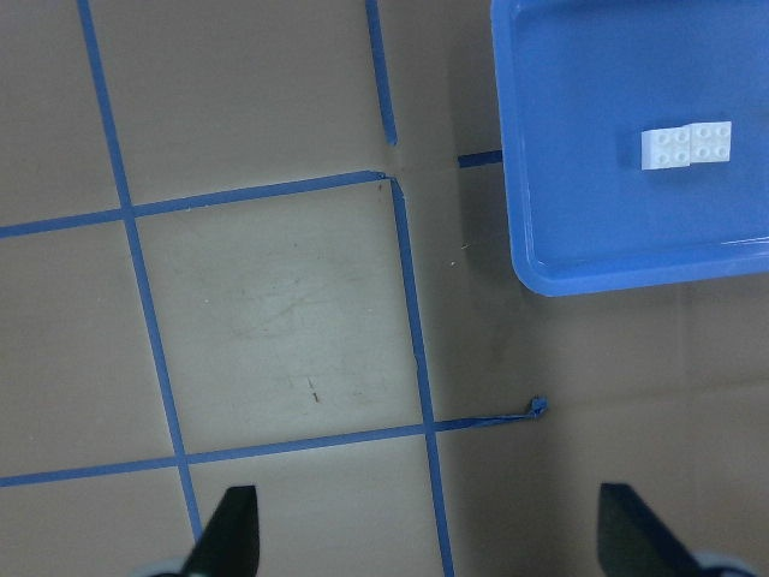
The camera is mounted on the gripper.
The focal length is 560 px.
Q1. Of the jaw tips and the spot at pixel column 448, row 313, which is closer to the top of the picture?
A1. the spot at pixel column 448, row 313

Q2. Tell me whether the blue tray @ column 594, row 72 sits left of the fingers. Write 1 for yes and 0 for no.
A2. 0

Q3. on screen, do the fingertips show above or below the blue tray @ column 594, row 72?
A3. below

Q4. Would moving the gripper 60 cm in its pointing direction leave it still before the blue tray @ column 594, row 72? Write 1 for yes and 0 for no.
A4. 0

